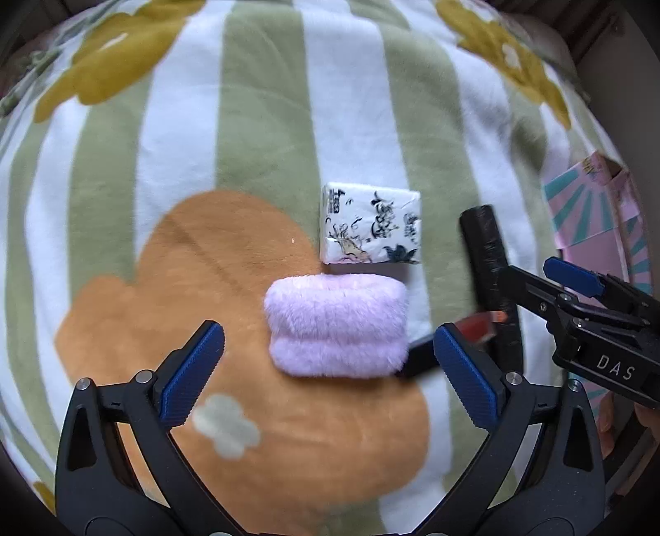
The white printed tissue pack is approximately 5 cm in width.
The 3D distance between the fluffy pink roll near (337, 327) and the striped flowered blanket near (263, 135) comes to 13 cm.
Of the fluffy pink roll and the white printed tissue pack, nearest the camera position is the fluffy pink roll.
